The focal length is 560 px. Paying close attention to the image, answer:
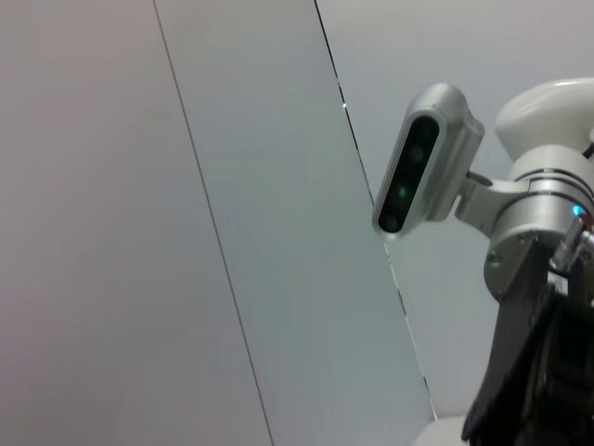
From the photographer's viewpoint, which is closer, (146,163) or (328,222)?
(146,163)

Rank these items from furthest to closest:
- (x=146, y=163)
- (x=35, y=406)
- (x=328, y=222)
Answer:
1. (x=328, y=222)
2. (x=146, y=163)
3. (x=35, y=406)

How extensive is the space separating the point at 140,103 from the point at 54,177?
137 millimetres

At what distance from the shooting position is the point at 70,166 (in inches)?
18.11

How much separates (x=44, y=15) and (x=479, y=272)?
699 mm

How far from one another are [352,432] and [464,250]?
359 millimetres

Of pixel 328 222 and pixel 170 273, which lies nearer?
pixel 170 273

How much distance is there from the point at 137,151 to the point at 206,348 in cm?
19.4

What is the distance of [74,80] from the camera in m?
0.49

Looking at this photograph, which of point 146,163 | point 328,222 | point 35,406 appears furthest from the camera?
point 328,222

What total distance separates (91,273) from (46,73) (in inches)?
6.69

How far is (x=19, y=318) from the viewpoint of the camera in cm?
39.1

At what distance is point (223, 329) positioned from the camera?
1.810ft

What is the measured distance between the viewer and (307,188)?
0.77m

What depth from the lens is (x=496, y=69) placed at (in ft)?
2.70

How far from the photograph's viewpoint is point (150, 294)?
489 mm

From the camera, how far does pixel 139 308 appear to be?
18.72 inches

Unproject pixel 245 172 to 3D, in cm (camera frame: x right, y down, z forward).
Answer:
(-5.3, -6.2, 66.1)

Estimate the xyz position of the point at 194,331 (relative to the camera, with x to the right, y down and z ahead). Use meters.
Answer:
(-0.088, 0.097, 0.520)

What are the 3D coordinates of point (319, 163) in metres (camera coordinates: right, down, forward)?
(0.042, -0.091, 0.822)

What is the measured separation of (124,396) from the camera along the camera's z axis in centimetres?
44.0

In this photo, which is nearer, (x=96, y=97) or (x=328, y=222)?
(x=96, y=97)

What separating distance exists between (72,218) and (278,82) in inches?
16.41
